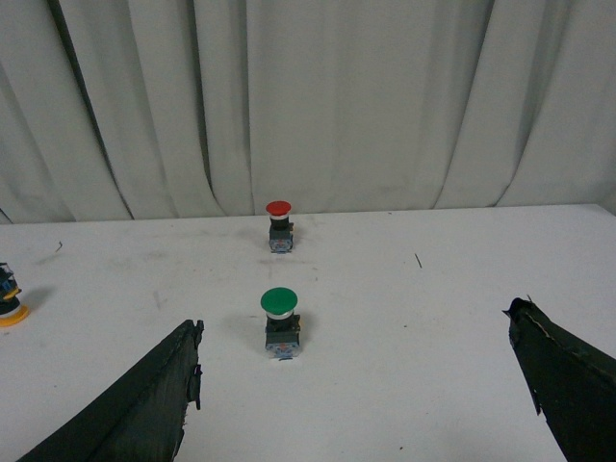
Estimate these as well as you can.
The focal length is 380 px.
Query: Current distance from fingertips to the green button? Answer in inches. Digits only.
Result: 11.9
